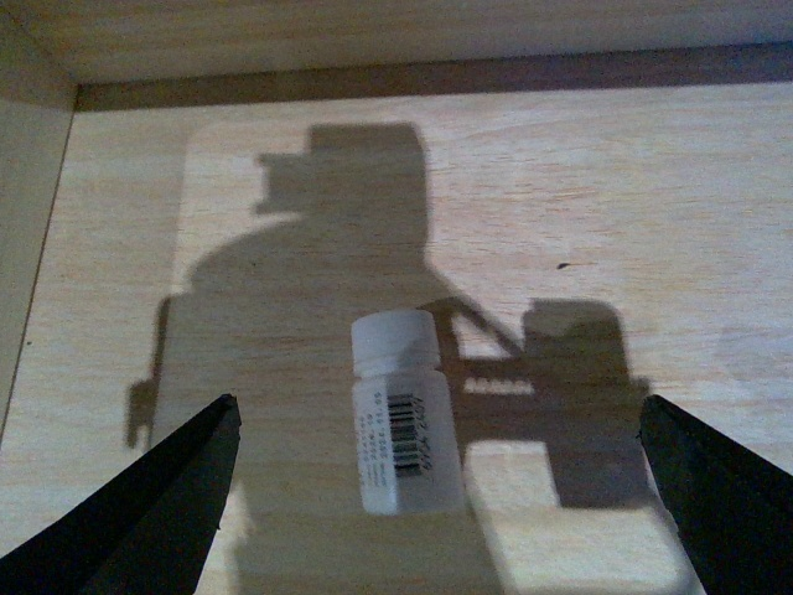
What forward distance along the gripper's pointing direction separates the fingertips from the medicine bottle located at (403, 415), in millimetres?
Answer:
24 millimetres ahead.
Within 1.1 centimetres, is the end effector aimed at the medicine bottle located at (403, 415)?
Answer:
No.
